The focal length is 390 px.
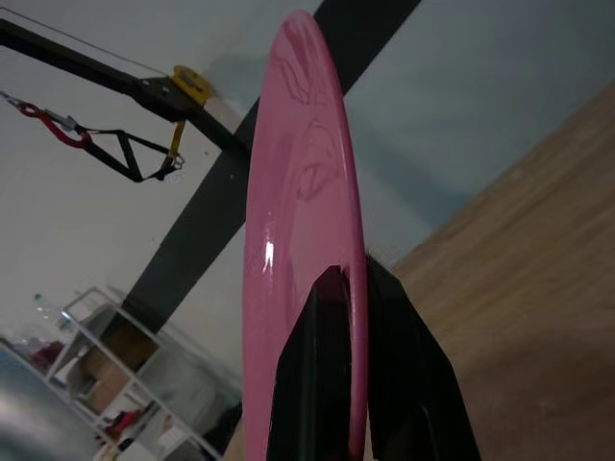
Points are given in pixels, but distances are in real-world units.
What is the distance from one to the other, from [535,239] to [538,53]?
723 millimetres

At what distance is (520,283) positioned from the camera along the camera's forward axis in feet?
1.20

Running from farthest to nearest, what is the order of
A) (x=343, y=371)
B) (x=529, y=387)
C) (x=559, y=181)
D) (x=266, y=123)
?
1. (x=559, y=181)
2. (x=529, y=387)
3. (x=266, y=123)
4. (x=343, y=371)

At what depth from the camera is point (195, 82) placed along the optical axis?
4.051ft

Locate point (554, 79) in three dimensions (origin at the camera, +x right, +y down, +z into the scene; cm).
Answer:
(57.9, -34.5, 91.0)

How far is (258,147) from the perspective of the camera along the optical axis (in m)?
0.22

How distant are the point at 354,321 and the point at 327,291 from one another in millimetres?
12

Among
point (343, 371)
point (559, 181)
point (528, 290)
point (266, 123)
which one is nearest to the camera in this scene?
point (343, 371)

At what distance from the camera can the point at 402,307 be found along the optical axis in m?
0.08

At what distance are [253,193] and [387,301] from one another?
169 millimetres

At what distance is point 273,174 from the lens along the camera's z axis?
0.21m

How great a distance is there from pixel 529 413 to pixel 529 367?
0.126 ft

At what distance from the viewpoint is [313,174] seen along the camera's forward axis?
0.16 m

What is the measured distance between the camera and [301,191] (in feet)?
0.57

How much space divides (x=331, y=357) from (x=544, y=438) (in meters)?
0.24

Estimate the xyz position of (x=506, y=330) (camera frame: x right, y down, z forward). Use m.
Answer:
(0.171, 0.090, 0.334)

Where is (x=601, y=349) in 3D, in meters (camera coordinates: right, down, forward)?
(0.188, 0.079, 0.249)

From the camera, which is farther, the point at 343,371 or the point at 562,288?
the point at 562,288

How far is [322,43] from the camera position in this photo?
0.345 feet

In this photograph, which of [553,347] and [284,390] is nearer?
[284,390]

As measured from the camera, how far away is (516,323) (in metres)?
0.33

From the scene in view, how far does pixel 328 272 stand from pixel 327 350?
0.03 m
